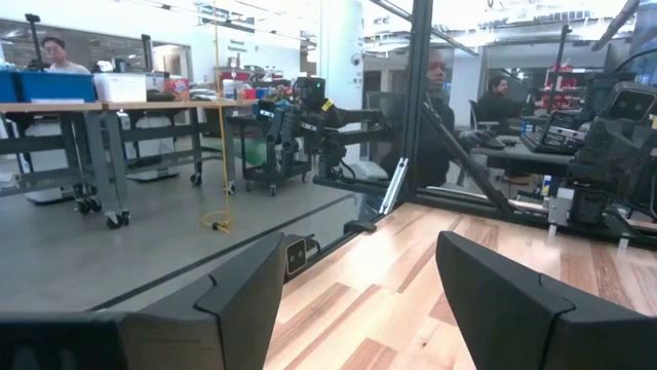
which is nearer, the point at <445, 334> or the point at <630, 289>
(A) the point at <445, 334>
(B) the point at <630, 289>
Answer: (A)
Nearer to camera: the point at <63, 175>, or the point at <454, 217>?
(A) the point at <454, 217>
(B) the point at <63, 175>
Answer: (A)
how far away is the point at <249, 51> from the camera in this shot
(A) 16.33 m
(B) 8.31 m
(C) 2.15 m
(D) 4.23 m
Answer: (D)
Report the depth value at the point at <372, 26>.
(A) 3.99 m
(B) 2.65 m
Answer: (A)
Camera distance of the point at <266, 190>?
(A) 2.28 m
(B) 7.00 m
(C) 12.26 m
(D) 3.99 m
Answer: (D)
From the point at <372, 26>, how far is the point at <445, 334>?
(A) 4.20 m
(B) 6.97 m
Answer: (A)
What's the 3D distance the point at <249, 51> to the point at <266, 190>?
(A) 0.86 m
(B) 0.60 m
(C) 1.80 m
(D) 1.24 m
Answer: (C)
